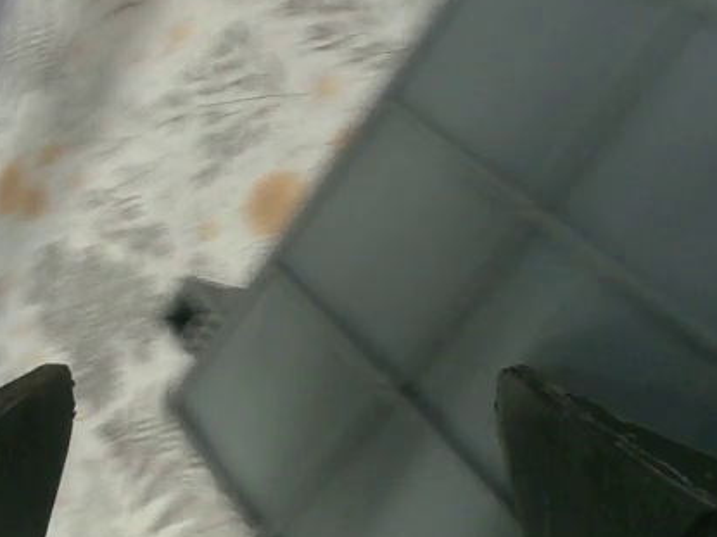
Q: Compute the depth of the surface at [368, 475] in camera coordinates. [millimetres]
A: 171
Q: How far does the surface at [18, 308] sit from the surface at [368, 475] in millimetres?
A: 450
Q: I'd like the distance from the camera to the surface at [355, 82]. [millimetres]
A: 401
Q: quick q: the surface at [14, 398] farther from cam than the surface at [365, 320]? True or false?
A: false
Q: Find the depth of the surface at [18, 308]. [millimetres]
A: 539
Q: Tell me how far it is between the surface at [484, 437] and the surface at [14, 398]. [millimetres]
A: 93
